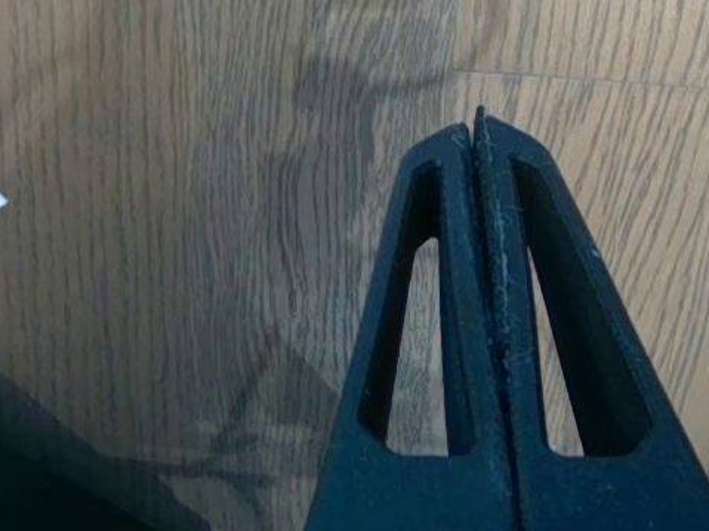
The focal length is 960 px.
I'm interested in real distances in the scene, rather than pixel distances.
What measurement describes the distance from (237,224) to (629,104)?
7.93 inches

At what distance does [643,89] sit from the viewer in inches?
16.95

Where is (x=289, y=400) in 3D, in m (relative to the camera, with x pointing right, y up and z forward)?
(-0.036, -0.073, 0.530)

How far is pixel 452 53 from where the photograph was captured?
43.1cm

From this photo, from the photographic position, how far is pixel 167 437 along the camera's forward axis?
0.549 meters

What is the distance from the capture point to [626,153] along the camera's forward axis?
17.56 inches

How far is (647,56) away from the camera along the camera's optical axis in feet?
1.389

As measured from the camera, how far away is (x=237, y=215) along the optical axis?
1.572 feet

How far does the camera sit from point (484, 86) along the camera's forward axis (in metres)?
0.436

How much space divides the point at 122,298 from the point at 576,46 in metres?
0.267

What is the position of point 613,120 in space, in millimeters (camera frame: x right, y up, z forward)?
(122, 69, 439)

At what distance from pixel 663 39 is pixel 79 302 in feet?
1.070

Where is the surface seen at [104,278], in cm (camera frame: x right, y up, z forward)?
(-13.2, -0.6, 50.4)

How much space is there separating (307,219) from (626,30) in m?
0.179

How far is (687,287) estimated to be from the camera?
0.478m

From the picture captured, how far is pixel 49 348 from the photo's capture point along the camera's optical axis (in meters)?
0.529
